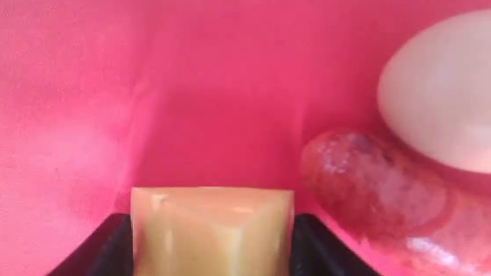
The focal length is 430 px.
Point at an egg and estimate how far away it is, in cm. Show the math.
Position in the image: (433, 95)
Opposite edges: (434, 25), (434, 158)
Apparent size = 158 − 25 = 133 px
True size ≈ 3.4 cm
Depth = focal length × true size ÷ apparent size = 430 × 3.4 ÷ 133 = 11.0 cm
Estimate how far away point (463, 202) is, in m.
0.11
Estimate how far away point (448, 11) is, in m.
0.14
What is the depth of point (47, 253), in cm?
13.2
